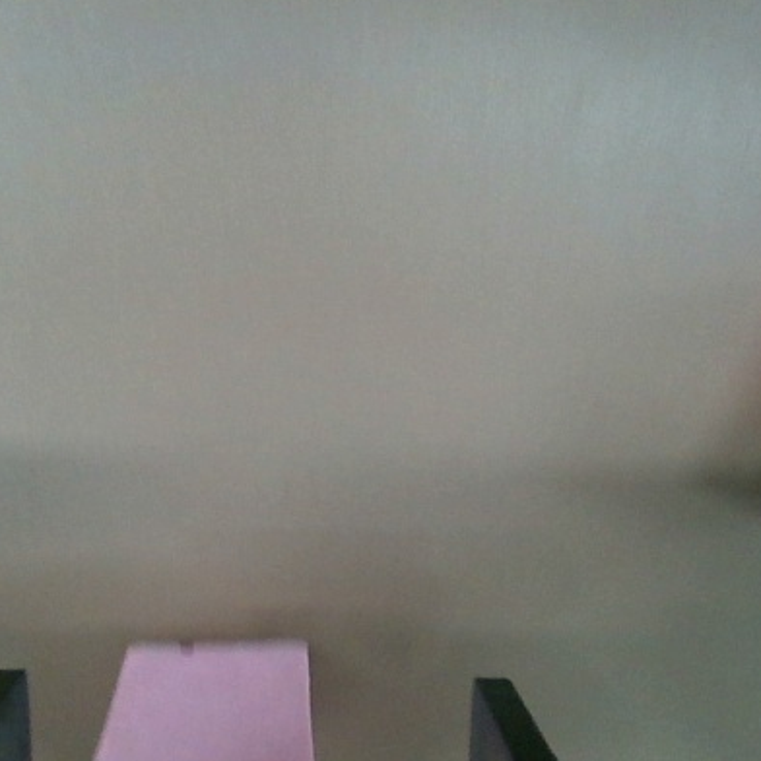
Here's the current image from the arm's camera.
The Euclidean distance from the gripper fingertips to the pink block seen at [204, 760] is 1.7 in.
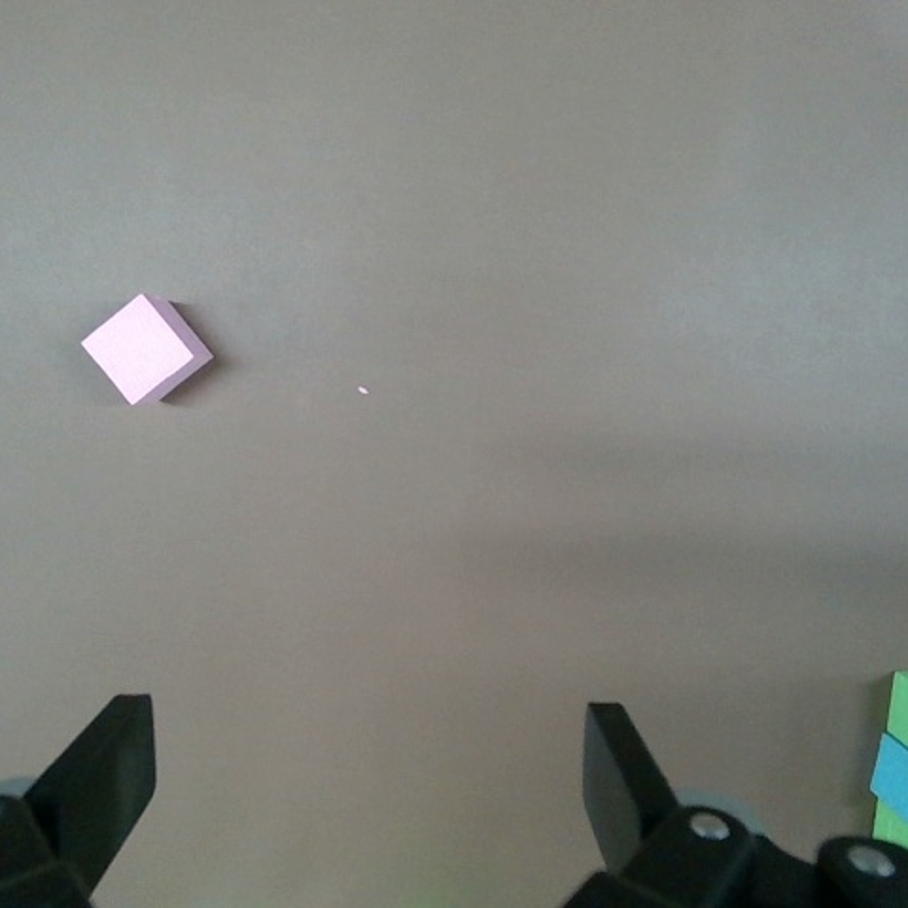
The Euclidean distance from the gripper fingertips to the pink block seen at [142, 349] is 17.2 in.
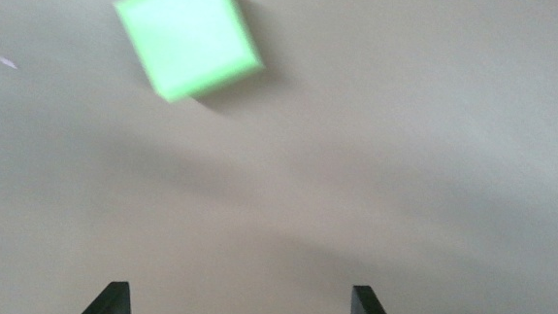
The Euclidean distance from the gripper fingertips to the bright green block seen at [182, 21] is 6.2 in.
